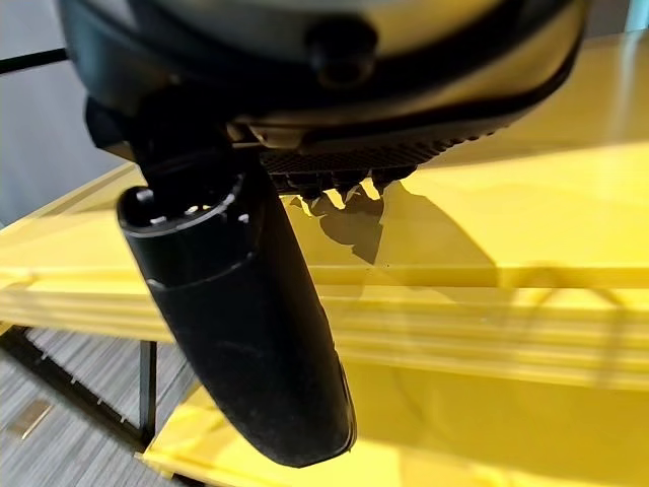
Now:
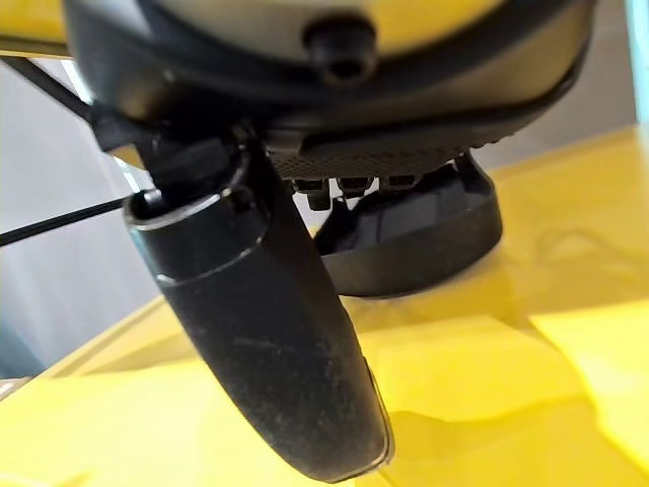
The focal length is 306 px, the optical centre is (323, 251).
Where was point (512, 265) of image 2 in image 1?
hidden
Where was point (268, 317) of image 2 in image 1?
on the gripper
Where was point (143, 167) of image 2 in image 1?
on the gripper
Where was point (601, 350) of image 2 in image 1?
[465, 181]
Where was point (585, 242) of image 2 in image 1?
hidden
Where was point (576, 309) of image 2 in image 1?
[463, 162]
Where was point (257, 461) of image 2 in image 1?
hidden
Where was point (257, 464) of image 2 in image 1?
hidden
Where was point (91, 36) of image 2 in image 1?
on the gripper
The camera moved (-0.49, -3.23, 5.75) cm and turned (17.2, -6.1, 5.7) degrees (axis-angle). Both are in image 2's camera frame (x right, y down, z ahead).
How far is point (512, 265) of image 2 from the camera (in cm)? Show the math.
Same point in image 1: hidden, so can't triangulate
Estimated depth ≈ 18.0 cm
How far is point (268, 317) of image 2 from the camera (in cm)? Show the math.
Same point in image 1: it moves with the camera, so can't triangulate
Estimated depth ≈ 5.6 cm
